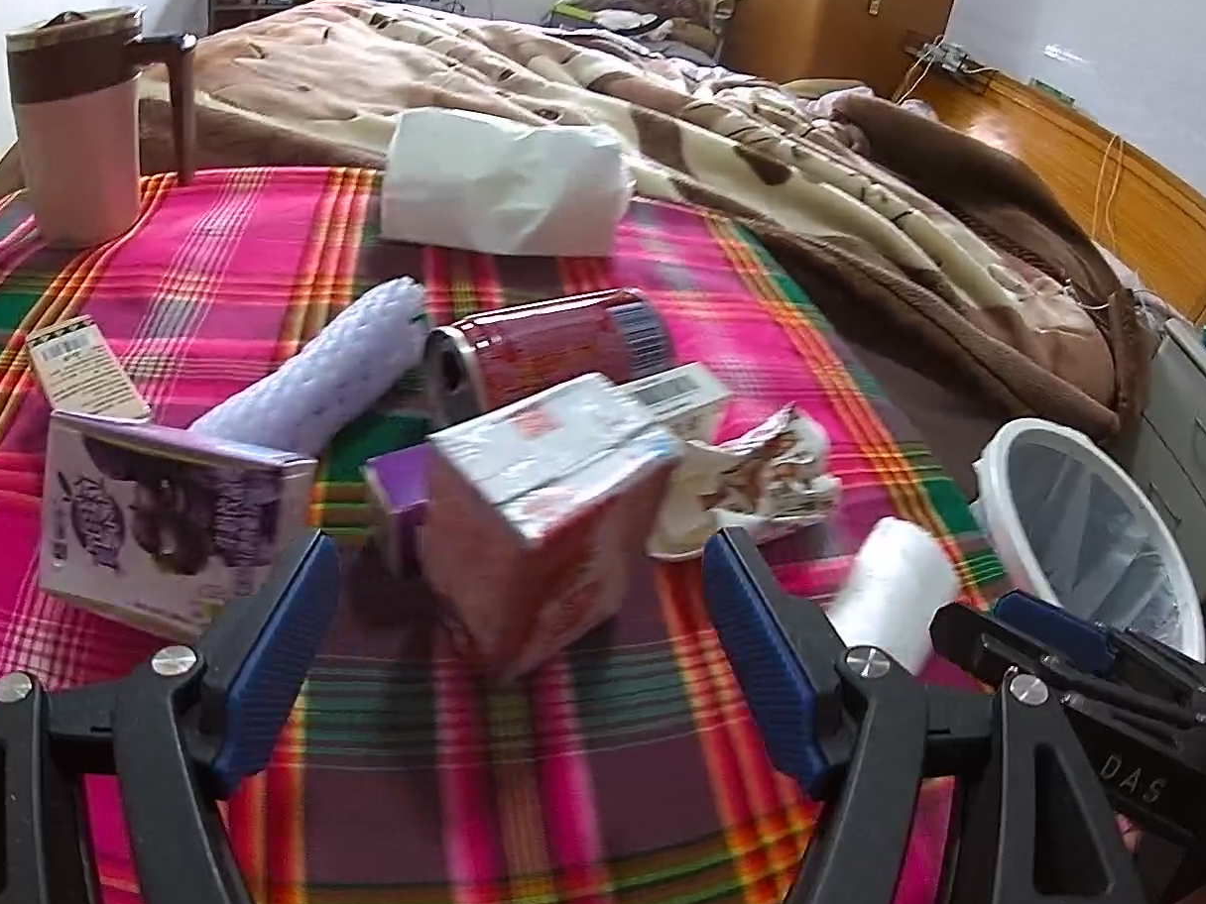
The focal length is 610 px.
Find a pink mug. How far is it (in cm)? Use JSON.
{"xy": [74, 129], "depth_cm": 24.5}
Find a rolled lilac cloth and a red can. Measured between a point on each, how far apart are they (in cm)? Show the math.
Rolled lilac cloth: pixel (326, 381), depth: about 19.8 cm
Red can: pixel (546, 349), depth: about 20.5 cm
Gap in the image plane: about 7.4 cm
Depth gap = 20.5 - 19.8 = 0.7 cm
Straight-line distance = sqrt(gap in the image plane^2 + depth gap^2) = sqrt(7.4^2 + 0.7^2) = 7.4 cm
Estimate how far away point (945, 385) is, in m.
0.552
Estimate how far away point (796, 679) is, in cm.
7.3
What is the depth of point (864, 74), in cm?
168.5
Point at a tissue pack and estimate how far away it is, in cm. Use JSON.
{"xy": [506, 179], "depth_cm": 31.9}
